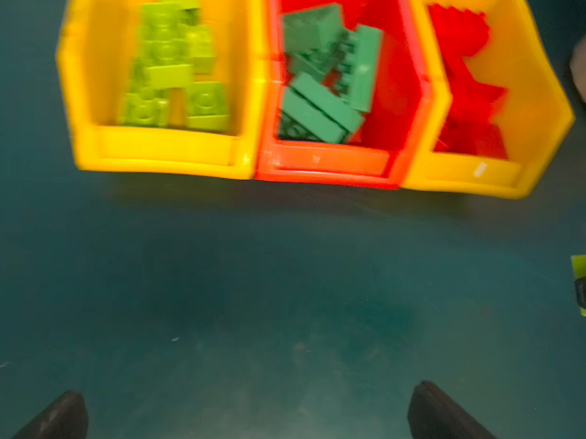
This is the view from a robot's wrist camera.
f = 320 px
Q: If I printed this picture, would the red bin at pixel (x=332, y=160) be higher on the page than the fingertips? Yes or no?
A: Yes.
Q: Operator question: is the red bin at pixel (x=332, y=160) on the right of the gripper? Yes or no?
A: Yes.
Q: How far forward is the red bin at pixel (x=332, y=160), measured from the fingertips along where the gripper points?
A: 16.4 cm.
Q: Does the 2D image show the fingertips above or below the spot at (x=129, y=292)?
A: Below.
